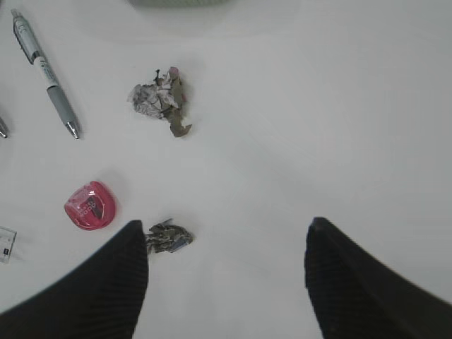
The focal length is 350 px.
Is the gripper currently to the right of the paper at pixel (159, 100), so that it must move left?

Yes.

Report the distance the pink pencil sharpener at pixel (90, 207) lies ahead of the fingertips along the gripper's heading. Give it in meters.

0.166

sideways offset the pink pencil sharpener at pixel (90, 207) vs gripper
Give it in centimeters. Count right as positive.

-11.6

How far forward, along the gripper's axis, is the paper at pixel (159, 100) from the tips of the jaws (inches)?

8.5

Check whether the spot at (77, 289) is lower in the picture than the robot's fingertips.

Yes.

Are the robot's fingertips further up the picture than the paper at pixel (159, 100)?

No.

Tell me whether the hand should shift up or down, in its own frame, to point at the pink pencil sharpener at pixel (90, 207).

down

